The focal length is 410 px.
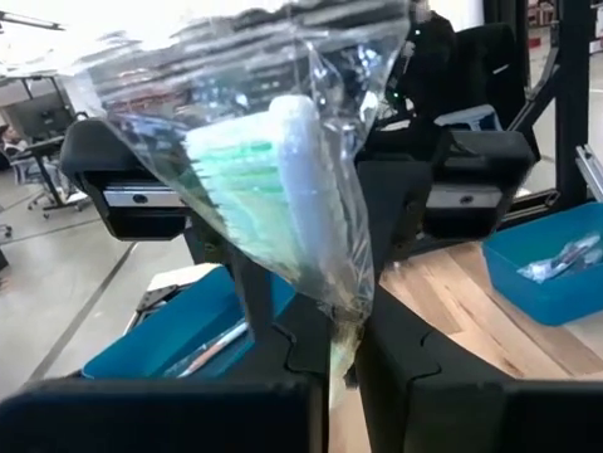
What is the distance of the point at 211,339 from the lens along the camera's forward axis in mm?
580

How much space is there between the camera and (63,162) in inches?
6.42

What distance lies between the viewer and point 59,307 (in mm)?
2881

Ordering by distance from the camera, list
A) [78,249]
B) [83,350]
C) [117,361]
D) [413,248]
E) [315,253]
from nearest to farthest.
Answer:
[315,253]
[117,361]
[413,248]
[83,350]
[78,249]

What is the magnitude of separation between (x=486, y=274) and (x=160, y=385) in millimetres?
604

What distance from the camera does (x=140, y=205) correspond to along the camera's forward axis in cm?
19.0

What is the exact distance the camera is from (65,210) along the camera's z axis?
17.179ft

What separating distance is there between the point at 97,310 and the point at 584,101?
112.41 inches

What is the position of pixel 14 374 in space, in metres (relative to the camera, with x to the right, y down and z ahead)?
(-1.570, 0.808, 2.212)

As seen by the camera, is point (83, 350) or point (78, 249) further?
point (78, 249)

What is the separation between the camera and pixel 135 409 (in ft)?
0.113

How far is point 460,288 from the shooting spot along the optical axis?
555 millimetres

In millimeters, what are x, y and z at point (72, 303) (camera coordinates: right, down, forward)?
(-1637, 552, 2897)

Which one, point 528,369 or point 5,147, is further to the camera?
point 5,147

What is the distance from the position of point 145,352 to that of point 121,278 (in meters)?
2.819

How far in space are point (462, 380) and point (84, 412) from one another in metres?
0.047

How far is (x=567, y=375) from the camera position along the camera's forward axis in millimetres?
384

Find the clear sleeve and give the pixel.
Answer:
(343,315)
